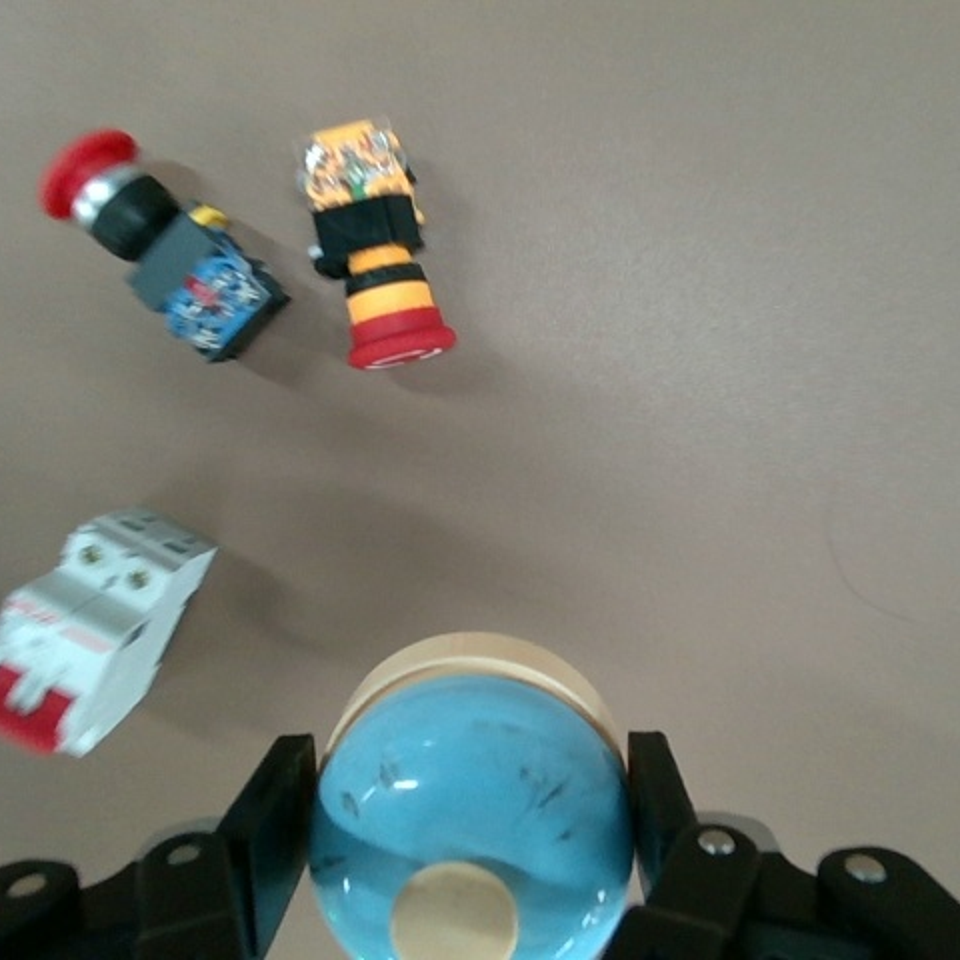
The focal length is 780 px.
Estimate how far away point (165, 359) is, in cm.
28.9
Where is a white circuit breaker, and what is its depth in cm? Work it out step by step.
Location: (79, 639)
Edges: (26, 747), (143, 508)
Span in the image = sqrt((143 - 26)^2 + (747 - 508)^2) = 266 px
Actual span: about 9.0 cm
Distance = focal length * actual span / span in the image = 780 * 9.0 / 266 = 26.4 cm
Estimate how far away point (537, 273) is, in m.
0.284
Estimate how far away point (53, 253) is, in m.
0.281
